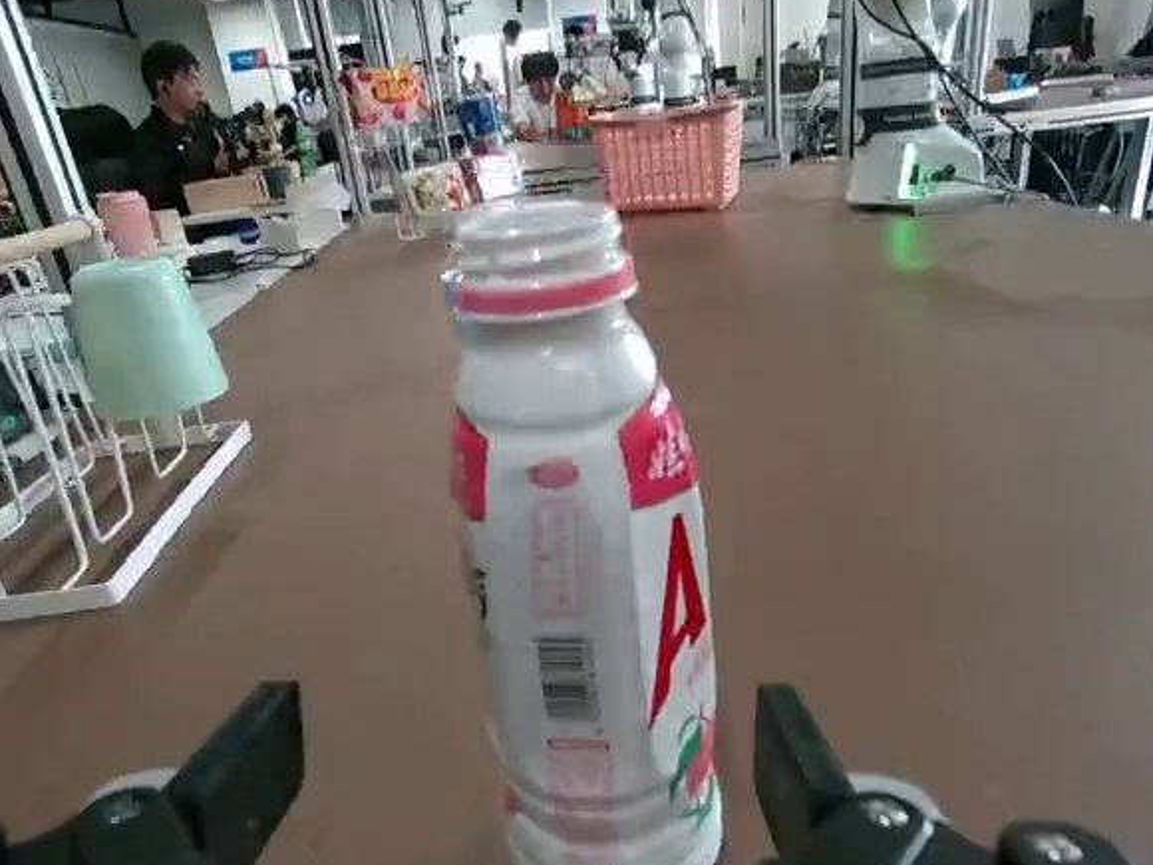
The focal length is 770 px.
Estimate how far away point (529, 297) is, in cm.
15.2
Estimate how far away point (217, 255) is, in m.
1.440
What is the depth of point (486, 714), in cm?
30.8
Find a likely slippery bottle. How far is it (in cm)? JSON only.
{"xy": [575, 468], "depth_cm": 16.1}
